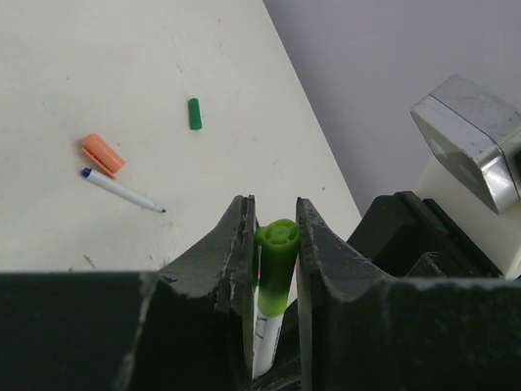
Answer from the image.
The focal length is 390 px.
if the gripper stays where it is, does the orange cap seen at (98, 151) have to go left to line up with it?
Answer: No.
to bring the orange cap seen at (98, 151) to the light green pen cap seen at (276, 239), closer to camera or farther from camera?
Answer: Closer.
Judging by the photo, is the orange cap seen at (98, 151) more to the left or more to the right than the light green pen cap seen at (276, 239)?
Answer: Left.
